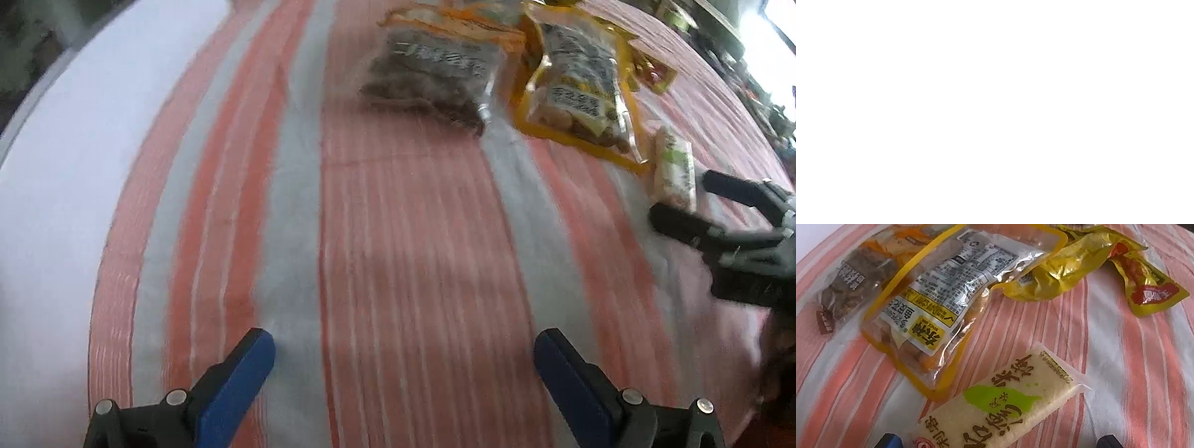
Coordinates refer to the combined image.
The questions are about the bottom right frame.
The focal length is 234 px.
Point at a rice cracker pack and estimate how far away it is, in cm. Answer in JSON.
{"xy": [996, 416], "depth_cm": 9.9}
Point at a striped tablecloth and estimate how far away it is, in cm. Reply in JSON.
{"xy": [1169, 385], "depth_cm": 11.3}
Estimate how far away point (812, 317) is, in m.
0.150
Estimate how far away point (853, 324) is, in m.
0.141
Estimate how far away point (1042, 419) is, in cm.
10.6
